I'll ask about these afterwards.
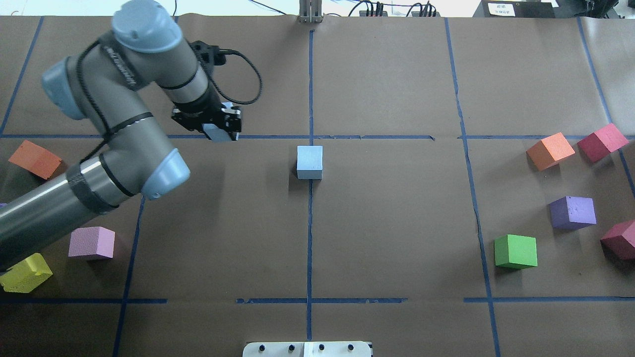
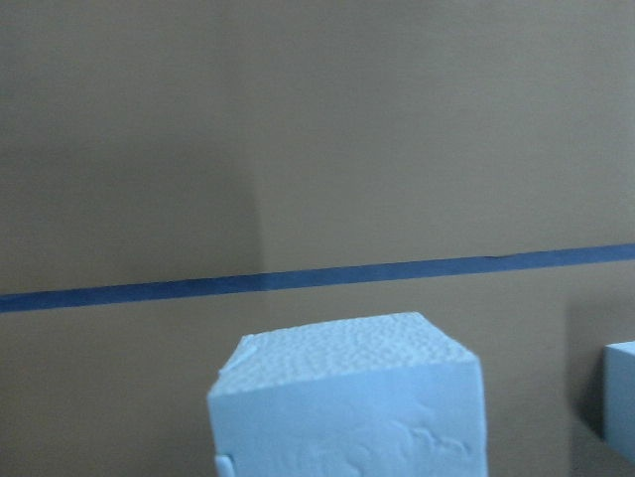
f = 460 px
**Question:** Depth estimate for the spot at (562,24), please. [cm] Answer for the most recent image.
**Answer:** about 26.2 centimetres

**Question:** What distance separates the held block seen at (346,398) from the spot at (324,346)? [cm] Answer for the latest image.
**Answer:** about 2.8 centimetres

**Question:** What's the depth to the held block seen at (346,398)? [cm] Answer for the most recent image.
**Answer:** about 11.6 centimetres

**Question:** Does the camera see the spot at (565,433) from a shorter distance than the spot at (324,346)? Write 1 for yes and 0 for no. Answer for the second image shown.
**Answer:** 0

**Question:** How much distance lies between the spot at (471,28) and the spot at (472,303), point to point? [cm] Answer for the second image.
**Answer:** about 15.4 centimetres

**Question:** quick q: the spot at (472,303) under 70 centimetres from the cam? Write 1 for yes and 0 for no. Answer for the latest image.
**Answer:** 1

